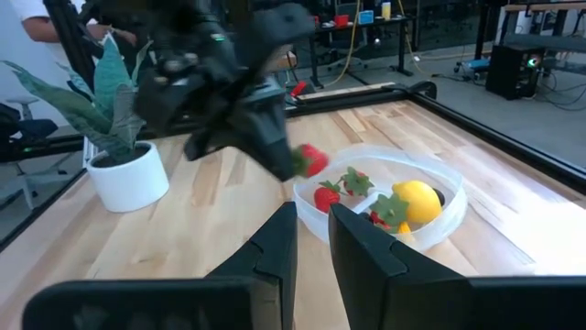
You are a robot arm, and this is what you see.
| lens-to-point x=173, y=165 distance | 0.56m |
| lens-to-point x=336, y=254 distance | 0.09m |
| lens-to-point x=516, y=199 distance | 0.36m |
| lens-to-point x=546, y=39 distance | 2.77m |
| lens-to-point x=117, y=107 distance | 0.38m |
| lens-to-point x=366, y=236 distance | 0.08m |
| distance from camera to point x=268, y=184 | 0.46m |
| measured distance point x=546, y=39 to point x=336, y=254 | 3.78m |
